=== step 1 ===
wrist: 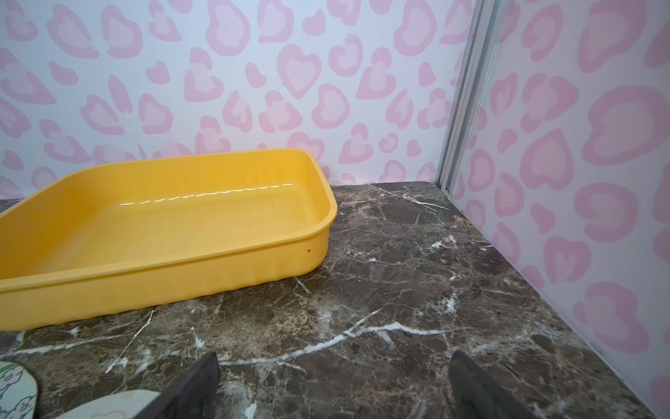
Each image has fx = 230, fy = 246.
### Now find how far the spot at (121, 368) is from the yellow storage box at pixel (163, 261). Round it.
9 centimetres

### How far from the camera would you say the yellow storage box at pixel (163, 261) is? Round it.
20 centimetres

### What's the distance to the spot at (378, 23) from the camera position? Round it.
39 centimetres

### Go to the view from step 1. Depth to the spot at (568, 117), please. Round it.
28 centimetres

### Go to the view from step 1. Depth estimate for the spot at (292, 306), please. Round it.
24 centimetres

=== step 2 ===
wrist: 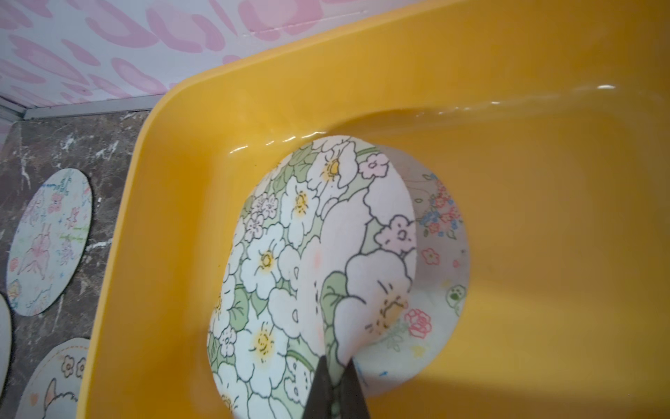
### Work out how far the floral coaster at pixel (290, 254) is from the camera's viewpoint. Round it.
15 centimetres

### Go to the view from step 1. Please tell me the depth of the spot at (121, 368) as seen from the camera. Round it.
20 centimetres

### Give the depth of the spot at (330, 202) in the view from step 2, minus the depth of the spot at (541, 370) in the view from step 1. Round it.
-7 centimetres

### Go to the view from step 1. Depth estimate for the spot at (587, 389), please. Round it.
18 centimetres

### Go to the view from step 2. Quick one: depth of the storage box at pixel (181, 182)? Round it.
20 centimetres

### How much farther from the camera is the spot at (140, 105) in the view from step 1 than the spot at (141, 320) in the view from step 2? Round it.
24 centimetres

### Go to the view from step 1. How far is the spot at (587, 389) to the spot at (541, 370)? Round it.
3 centimetres

